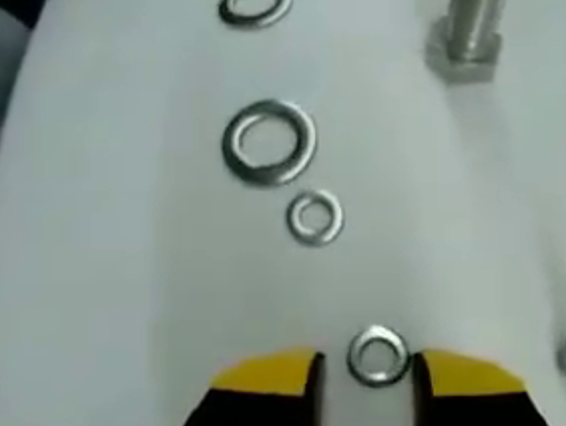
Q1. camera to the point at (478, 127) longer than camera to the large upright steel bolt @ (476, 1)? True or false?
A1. true

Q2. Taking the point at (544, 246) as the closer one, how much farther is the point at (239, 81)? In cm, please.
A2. 5 centimeters

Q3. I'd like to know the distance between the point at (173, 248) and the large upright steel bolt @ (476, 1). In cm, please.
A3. 14 centimeters

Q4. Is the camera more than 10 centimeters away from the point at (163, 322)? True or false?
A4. true

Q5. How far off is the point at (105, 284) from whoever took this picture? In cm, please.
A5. 15 centimeters

